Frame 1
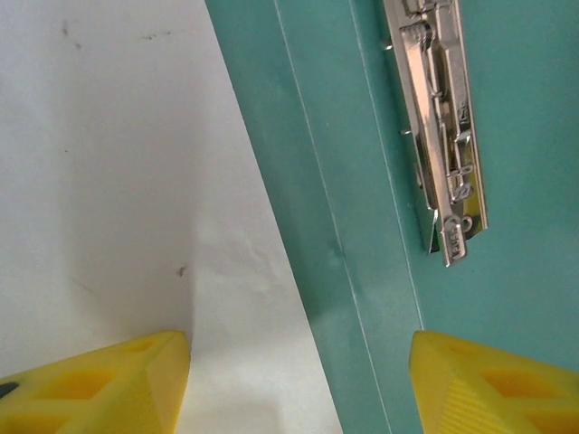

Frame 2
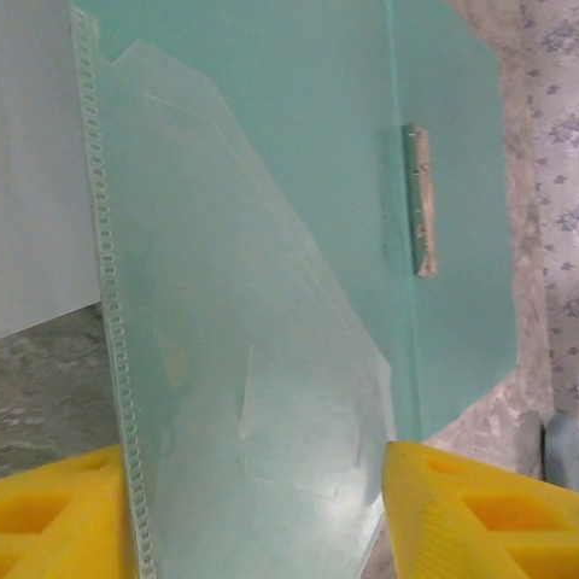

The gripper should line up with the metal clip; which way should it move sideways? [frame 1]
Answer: right
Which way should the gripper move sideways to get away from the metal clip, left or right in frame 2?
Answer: left
